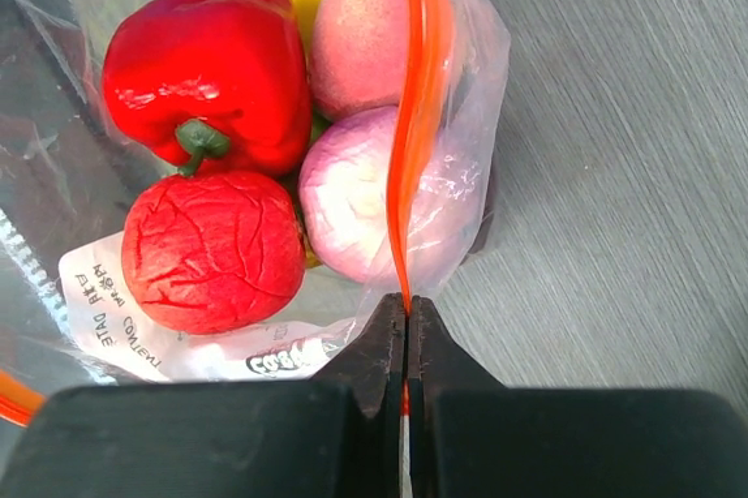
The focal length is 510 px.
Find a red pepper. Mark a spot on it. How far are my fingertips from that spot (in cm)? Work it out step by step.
Where the fingertips would meet: pixel (409, 307), depth ≈ 14.9 cm
Red pepper: pixel (203, 73), depth ≈ 17.9 cm
Forward = object depth - fingertip depth = 17.9 - 14.9 = 3.0 cm
Right of the fingertips ≈ -7.3 cm
Down from the fingertips ≈ -7.9 cm
Distance = sqrt(forward^2 + right^2 + down^2) = sqrt(3.0^2 + (-7.3)^2 + (-7.9)^2) = 11.2 cm
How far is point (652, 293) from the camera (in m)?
0.323
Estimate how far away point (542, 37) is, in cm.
29.7
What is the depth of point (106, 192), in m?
0.376
